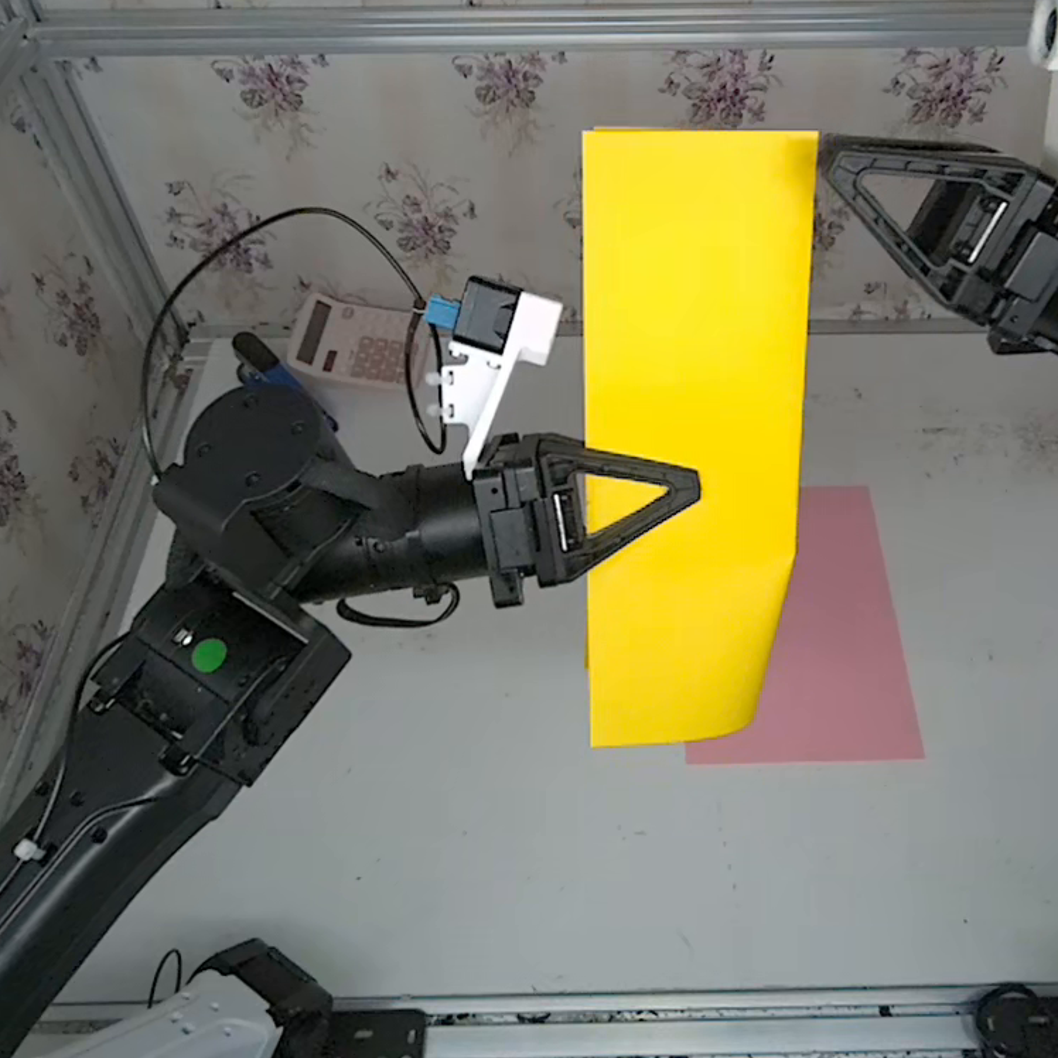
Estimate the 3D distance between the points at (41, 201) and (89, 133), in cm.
8.7
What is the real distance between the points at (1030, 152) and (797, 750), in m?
0.675
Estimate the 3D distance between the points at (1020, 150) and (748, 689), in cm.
80.2
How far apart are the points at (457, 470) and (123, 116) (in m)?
0.777
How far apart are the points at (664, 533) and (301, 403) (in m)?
0.182
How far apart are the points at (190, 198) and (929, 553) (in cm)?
86.9
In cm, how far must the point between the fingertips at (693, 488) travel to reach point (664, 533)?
2.7
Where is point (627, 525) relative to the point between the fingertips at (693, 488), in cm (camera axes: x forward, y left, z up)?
-0.7, 3.2, -1.7
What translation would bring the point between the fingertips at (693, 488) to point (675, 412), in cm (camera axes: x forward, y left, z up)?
-0.6, 0.9, 3.7
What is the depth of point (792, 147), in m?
0.462
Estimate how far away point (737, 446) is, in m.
0.497
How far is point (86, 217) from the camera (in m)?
1.087
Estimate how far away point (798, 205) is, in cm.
47.1
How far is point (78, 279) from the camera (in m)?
1.083
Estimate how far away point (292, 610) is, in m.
0.453
